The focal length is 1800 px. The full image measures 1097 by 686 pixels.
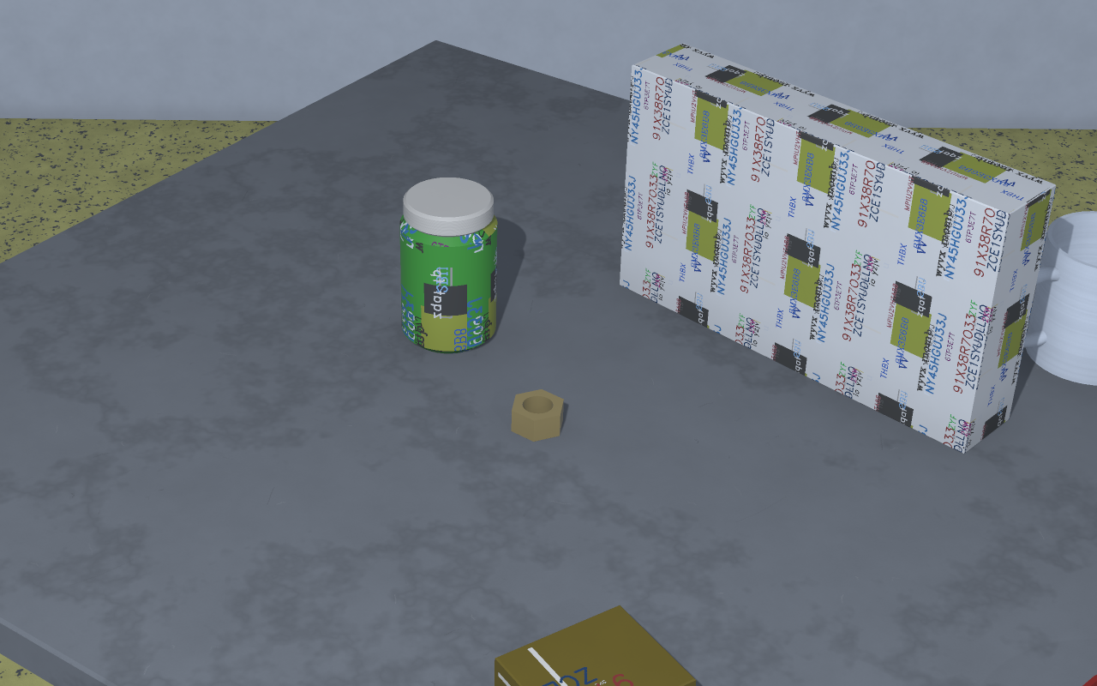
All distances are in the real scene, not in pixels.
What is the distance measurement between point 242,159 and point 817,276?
21.20 inches

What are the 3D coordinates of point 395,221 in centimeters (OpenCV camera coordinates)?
(-12.1, -9.6, 142.1)

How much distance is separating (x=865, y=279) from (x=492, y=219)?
254mm

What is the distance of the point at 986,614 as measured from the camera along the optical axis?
1.04m

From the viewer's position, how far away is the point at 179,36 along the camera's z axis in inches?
124.19

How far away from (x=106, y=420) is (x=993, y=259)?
57.8 centimetres

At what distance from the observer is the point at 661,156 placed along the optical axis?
1.26 meters

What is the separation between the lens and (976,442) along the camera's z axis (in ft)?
3.89

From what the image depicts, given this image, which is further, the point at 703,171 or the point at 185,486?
the point at 703,171

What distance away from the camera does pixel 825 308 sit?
1.21m

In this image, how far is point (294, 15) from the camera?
3140 mm

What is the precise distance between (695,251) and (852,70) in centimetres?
204.6

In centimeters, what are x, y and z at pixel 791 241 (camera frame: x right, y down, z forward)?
(16.3, -6.8, 121.1)

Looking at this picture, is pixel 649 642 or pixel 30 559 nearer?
pixel 649 642

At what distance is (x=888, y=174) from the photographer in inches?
44.59

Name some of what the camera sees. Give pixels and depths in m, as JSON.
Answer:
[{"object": "nut", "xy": [537, 415], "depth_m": 1.173}, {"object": "mug", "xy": [1067, 301], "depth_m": 1.230}]

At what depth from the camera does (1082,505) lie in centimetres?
113.5

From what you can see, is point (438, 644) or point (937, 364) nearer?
point (438, 644)
